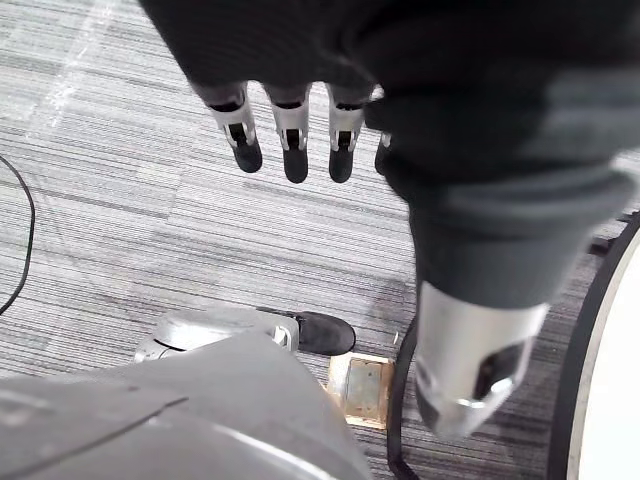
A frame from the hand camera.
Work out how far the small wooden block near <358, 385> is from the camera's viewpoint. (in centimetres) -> Seen from the camera, the small wooden block near <358, 385> lies at a depth of 50.2 centimetres.
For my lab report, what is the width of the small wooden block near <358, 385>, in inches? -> The small wooden block near <358, 385> is approximately 4.0 inches in width.
